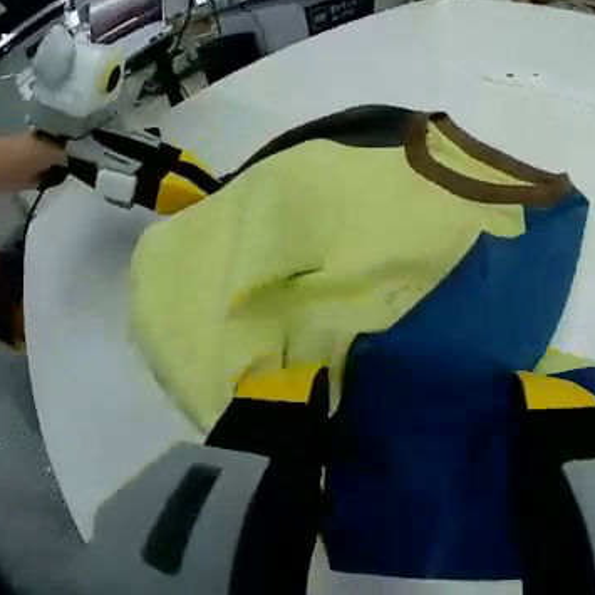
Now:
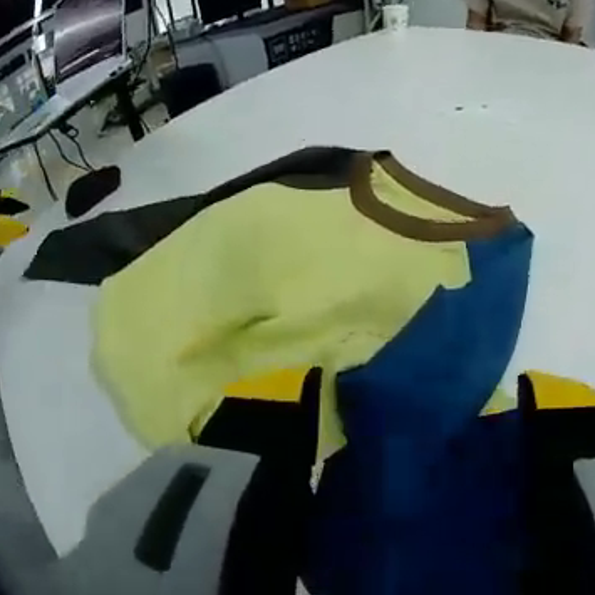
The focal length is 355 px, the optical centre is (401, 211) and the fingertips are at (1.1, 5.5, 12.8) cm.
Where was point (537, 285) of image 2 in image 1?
[587, 257]
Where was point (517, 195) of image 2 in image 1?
[568, 166]
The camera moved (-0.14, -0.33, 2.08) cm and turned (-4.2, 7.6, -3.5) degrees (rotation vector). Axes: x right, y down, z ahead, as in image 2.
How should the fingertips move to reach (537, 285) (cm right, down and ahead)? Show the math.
In image 1: (587, 257)
Lens distortion: too large to triangulate
Estimated depth: about 17.1 cm
Right of the camera: about 7.0 cm
Down from the camera: about 3.8 cm
Offset = (right, down, depth) - fingertips = (7.0, 3.8, 17.1) - (1.1, 5.5, 12.8) = (5.9, -1.7, 4.3) cm
Would closing now pinch that exact spot? no
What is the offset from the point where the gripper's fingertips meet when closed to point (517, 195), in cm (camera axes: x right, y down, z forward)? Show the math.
In image 1: (568, 166)
Lens distortion: too large to triangulate
Estimated depth: about 21.8 cm
Right of the camera: about 7.4 cm
Down from the camera: about -1.0 cm
Offset = (right, down, depth) - fingertips = (7.4, -1.0, 21.8) - (1.1, 5.5, 12.8) = (6.3, -6.5, 9.0) cm
Would closing now pinch that exact spot? no
